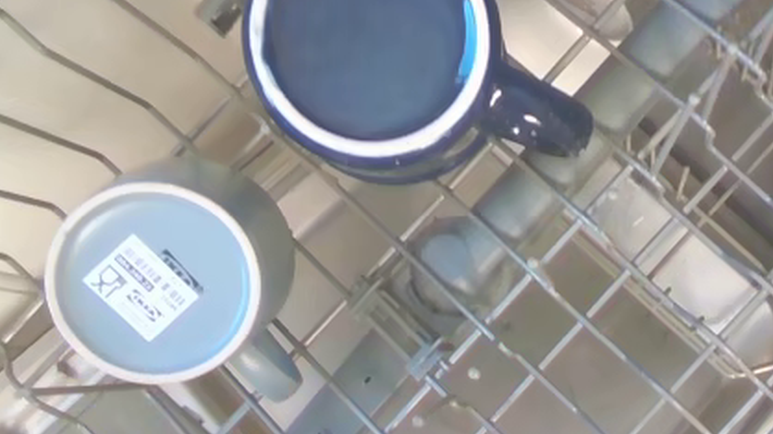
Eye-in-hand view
If the robot shifts sideways to the camera's right, does it go away from or toward the grey-blue mug at column 172, row 285?
away from
Suppose the picture is drawn on a screen starting at its top row. Which shows up first, the grey-blue mug at column 172, row 285 or the dark navy mug at column 378, row 36?
the dark navy mug
In a left-right mirrored copy of the photo, which side of the grey-blue mug at column 172, row 285 is the dark navy mug at column 378, row 36 on, right or left?
left
